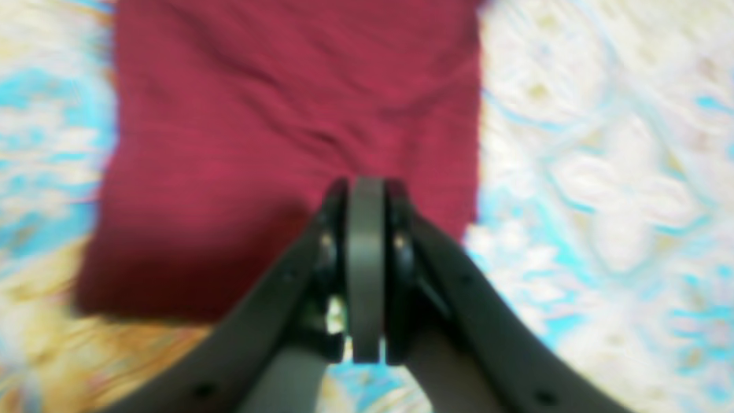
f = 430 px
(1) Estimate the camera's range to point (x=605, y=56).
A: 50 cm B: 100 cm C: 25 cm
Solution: C
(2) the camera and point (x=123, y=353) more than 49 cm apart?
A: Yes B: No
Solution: B
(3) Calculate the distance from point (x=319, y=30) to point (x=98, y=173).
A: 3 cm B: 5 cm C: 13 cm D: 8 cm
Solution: C
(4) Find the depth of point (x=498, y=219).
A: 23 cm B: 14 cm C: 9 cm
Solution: A
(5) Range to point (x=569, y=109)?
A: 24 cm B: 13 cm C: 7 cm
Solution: A
